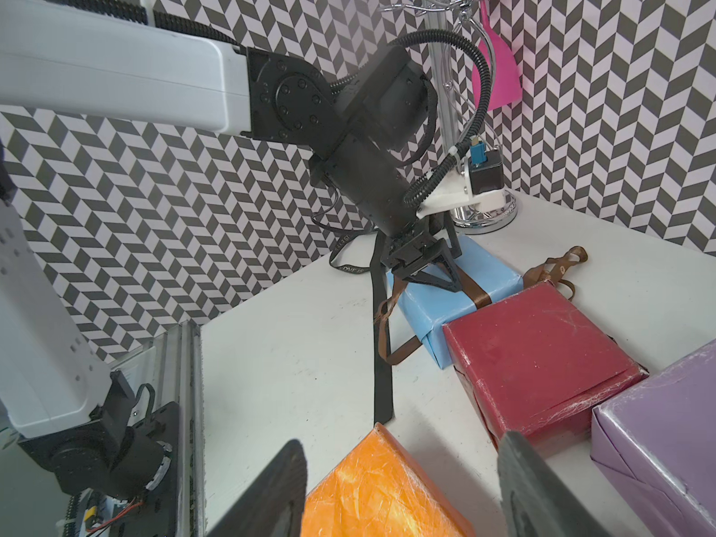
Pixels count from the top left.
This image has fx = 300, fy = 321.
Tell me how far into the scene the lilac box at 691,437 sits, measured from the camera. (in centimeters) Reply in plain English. 21.1 cm.
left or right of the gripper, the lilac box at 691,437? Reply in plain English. Right, judging by the image.
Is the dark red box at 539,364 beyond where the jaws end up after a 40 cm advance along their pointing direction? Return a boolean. False
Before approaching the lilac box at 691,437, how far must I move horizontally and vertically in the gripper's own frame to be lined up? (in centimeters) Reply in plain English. The in-plane displacement from the gripper axis to the lilac box at 691,437 amounts to 21.5 cm to the right and 10.0 cm down.
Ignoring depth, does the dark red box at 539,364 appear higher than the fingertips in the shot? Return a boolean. True.
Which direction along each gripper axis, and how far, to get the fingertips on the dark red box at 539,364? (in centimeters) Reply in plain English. Move 14.3 cm to the right, 10.4 cm down and 15.7 cm forward.
